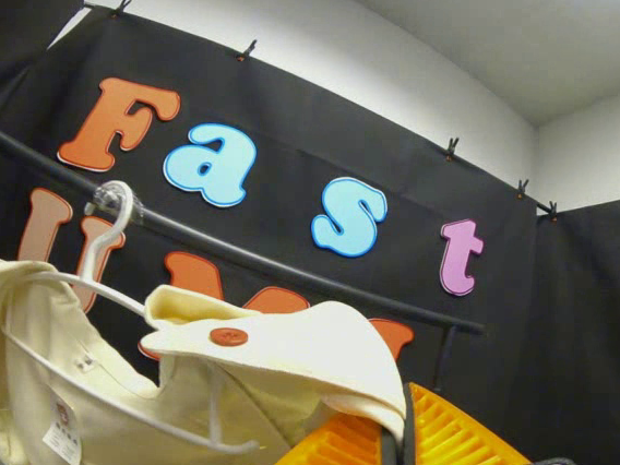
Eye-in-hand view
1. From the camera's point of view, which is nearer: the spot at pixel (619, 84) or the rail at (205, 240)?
The closer one is the rail at (205, 240).
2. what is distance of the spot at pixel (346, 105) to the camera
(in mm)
The depth is 1120mm.
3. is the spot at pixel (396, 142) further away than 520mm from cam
Yep
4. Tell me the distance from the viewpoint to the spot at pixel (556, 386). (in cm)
Roughly 91.5cm.
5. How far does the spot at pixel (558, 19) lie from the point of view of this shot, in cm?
It's about 130.7cm away.
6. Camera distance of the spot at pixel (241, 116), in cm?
The camera is 98.7cm from the spot at pixel (241, 116).
